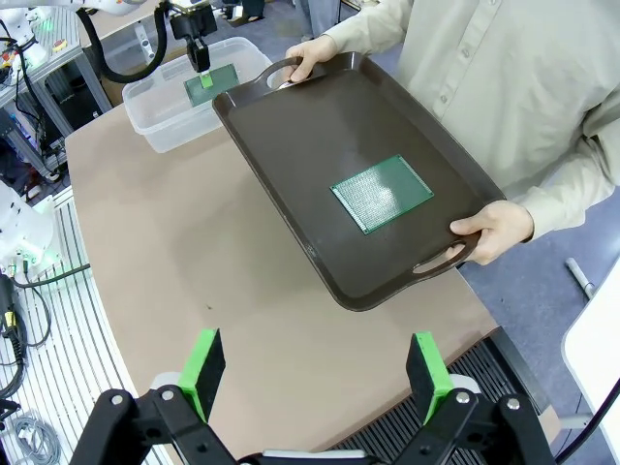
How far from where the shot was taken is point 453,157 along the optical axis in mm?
504

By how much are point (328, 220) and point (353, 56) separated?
34.2 cm

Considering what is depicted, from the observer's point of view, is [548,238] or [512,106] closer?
[512,106]

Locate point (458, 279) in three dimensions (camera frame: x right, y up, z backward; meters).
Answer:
(0.269, -0.073, -0.596)

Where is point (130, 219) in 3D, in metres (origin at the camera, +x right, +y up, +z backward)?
(-0.364, 0.041, -0.641)

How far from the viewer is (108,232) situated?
24.78 inches

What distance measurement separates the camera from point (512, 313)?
1430 millimetres

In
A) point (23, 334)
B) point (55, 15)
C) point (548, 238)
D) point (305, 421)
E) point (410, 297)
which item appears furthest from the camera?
point (548, 238)

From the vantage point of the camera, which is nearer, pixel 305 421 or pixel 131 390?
pixel 305 421

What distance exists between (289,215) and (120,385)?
537mm

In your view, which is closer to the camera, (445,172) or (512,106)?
(512,106)

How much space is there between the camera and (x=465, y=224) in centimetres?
43.4

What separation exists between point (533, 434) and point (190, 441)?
0.296 ft

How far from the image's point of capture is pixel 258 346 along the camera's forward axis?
1.782ft

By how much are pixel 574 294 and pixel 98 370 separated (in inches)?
80.16

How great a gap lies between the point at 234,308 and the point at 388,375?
10.88 inches

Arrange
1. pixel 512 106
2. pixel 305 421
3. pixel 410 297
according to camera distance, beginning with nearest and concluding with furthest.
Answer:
1. pixel 512 106
2. pixel 305 421
3. pixel 410 297

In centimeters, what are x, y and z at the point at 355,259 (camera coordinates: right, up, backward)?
(5.5, -2.4, -43.3)

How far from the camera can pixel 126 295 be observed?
0.574 meters

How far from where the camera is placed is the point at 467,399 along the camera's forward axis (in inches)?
3.53

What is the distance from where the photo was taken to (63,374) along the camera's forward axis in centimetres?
62.5

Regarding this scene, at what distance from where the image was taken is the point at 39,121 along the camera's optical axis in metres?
1.573

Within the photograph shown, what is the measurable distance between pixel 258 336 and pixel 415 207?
31.6cm
